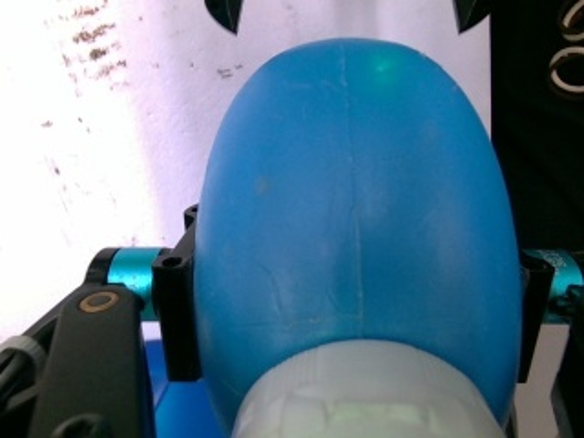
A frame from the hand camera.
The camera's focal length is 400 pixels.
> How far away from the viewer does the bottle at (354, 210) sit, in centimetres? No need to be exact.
7
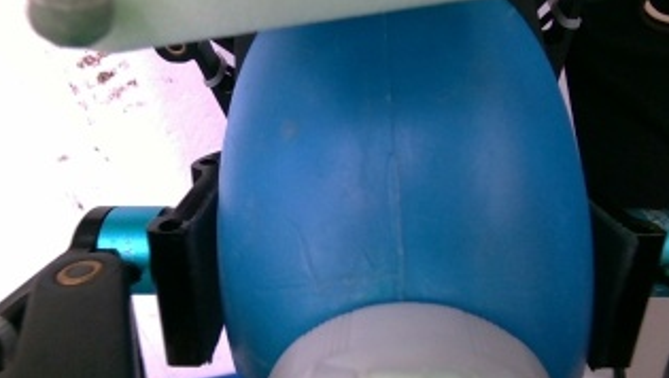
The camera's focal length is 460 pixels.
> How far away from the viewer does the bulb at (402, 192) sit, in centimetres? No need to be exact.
7
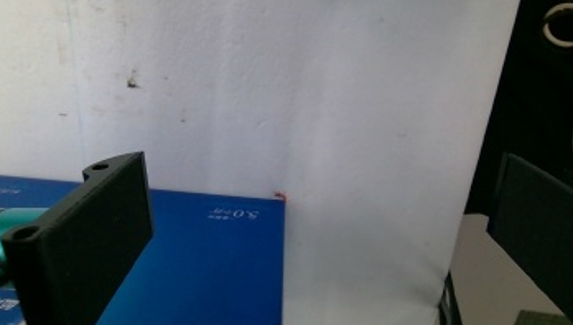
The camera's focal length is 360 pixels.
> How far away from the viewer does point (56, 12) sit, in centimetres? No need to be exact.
24
